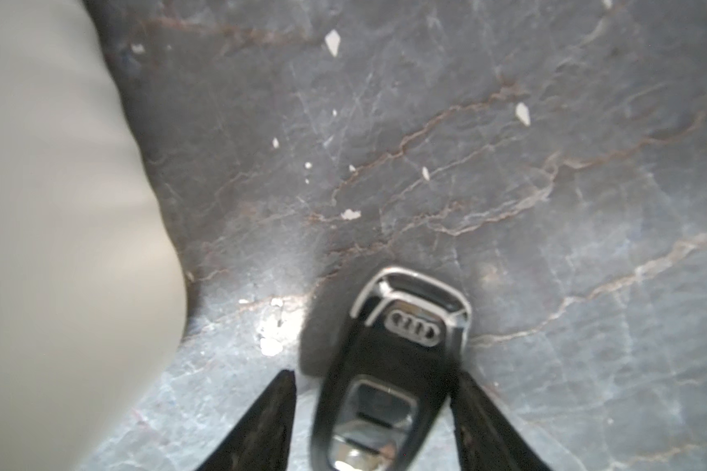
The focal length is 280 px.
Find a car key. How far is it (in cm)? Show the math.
Location: (395, 365)
Edges: (334, 360), (445, 399)
Size in the image = √((445 - 334)² + (399 - 360)²) = 118 px
Physical size ≈ 3.8 cm
Distance = focal length · physical size / size in the image = 280 · 3.8 / 118 = 9.0 cm
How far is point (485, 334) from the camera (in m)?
0.095
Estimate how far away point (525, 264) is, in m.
0.089
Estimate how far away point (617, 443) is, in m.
0.101
